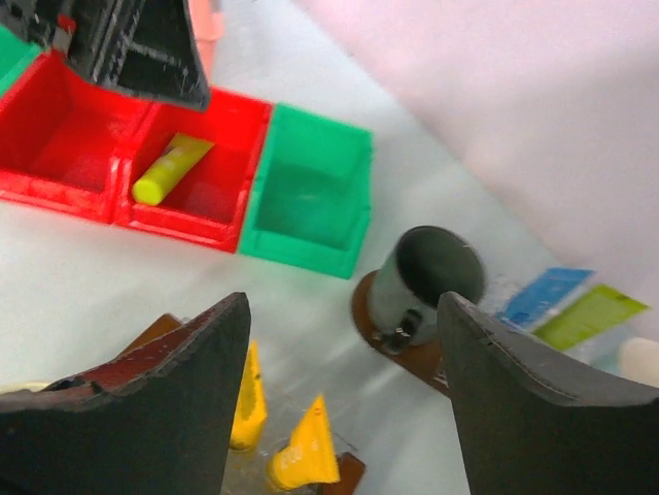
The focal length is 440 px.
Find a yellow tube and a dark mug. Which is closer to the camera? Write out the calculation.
Yellow tube: at (302, 464), depth ~ 26.3 cm
Dark mug: at (431, 267), depth ~ 44.4 cm
Comparison: 26.3 < 44.4
Closer to the camera: yellow tube
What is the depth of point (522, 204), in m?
0.64
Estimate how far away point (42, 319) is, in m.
0.38
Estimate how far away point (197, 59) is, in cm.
25.0
